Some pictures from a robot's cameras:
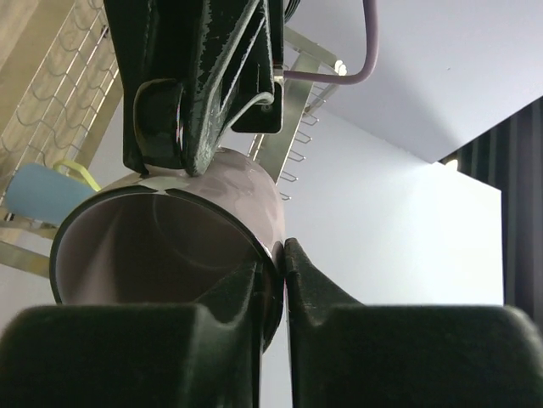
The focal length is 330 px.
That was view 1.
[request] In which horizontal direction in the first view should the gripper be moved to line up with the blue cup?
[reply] left
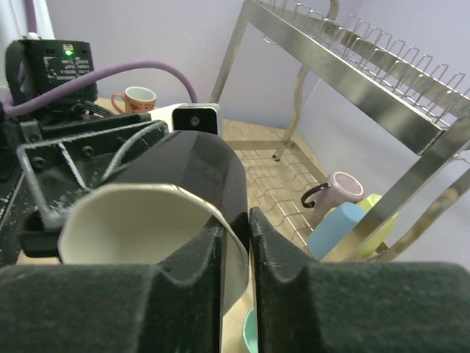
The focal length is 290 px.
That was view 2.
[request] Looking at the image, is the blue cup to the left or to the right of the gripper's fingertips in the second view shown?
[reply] right
